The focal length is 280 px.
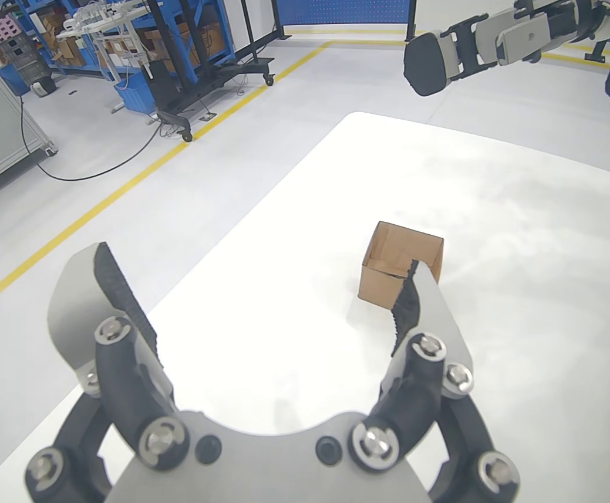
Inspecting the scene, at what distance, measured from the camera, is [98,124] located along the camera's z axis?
2488 mm

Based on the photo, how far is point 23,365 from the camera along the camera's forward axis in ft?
3.468

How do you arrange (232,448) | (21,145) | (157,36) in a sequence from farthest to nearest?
(157,36) → (21,145) → (232,448)

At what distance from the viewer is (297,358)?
0.372 m

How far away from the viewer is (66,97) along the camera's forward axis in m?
3.299

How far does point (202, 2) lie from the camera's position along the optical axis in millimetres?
2334

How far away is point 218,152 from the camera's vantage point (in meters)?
1.852

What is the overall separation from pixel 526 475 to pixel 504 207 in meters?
0.389

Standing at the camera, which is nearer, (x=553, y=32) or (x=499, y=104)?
(x=553, y=32)

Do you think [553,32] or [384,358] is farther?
[384,358]

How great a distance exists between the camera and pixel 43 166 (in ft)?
6.997

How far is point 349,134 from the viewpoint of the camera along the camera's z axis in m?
0.679

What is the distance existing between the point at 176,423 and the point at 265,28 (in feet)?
13.122

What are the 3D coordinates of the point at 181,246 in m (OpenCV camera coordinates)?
(-0.624, -0.024, 1.368)

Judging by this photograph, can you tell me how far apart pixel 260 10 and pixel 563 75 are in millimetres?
2847

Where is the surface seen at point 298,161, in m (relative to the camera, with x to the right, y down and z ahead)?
(-0.039, -0.536, 1.673)

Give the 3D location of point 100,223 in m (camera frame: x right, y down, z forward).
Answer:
(-1.241, -0.172, 1.560)

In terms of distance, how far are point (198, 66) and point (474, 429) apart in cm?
322.3

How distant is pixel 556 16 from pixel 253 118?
6.904 ft

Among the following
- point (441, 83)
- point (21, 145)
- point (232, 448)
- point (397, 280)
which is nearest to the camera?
point (232, 448)

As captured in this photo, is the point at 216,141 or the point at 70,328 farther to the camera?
the point at 216,141

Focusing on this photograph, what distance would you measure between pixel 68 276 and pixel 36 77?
6120mm

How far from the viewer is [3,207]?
1.844 m
